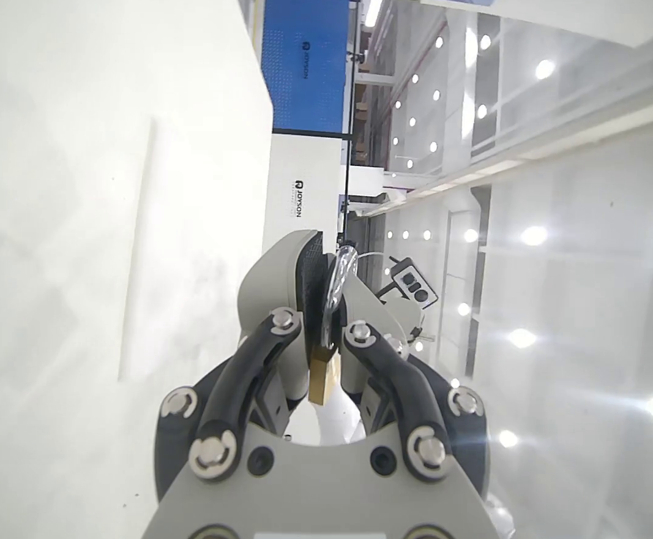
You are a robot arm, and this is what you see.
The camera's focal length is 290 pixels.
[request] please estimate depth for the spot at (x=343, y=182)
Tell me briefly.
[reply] About 3.21 meters from the camera.
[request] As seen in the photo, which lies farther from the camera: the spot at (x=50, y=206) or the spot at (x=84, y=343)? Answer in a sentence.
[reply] That's the spot at (x=84, y=343).
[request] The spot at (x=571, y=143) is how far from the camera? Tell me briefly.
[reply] About 4.96 meters.
